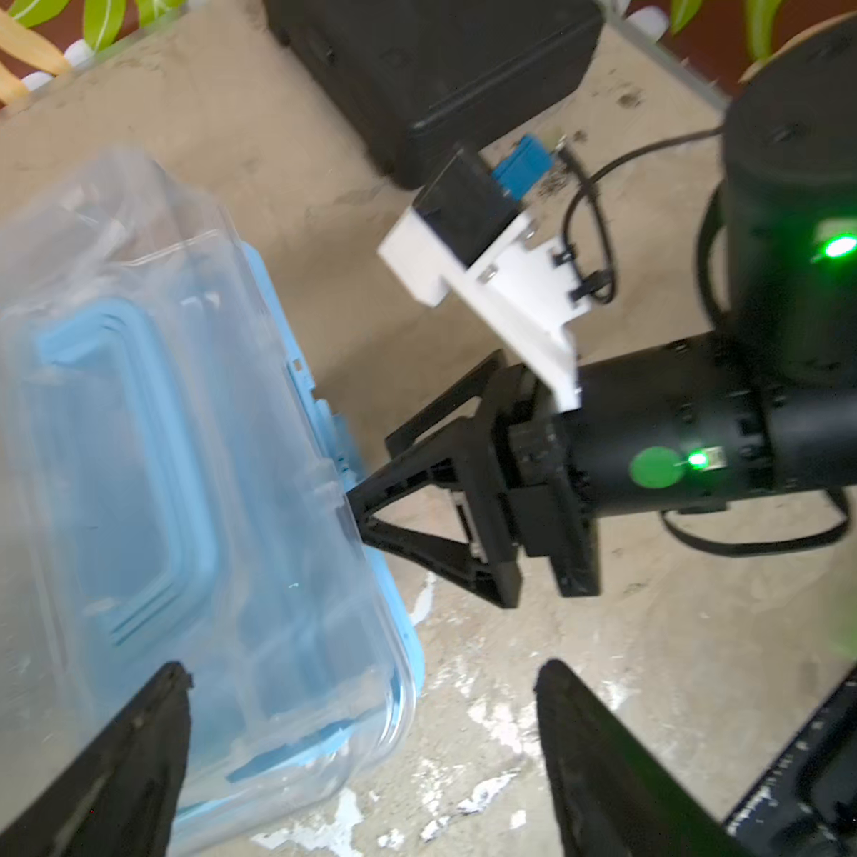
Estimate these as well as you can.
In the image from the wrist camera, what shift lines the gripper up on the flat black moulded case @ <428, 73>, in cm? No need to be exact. right: 4 centimeters, up: 14 centimeters
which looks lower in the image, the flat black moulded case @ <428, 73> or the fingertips the fingertips
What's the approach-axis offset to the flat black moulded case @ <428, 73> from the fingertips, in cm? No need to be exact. 35 centimeters
